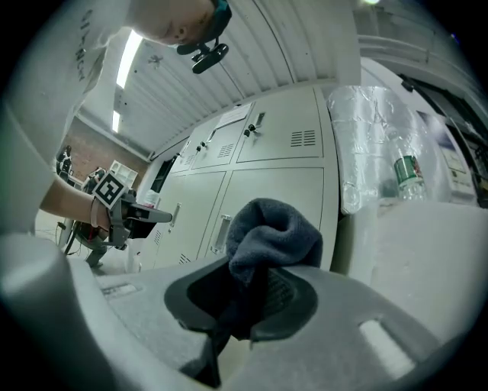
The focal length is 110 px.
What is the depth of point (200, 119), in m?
2.003
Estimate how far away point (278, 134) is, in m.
0.338
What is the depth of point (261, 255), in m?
0.075
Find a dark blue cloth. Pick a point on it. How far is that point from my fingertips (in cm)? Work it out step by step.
Where the fingertips would meet: pixel (237, 250), depth ≈ 10.7 cm
Dark blue cloth: pixel (270, 234), depth ≈ 8.1 cm
Ahead = object depth - fingertip depth = 8.1 - 10.7 = -2.6 cm
Right of the fingertips ≈ 2.6 cm
Down from the fingertips ≈ -2.5 cm
Distance = √(ahead² + right² + down²) = √((-2.6)² + 2.6² + (-2.5)²) = 4.4 cm
